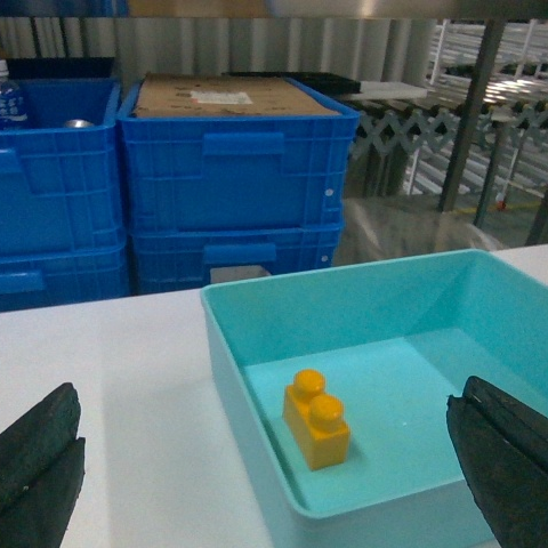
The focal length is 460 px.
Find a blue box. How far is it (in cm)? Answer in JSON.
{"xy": [232, 171], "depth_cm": 62.0}
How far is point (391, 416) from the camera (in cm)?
42.1
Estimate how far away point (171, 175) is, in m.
0.613
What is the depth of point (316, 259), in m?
0.707
